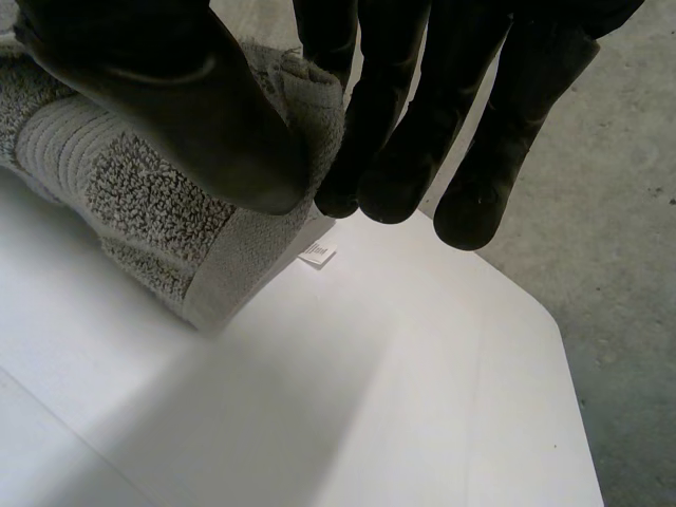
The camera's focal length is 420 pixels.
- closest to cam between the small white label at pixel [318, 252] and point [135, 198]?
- point [135, 198]
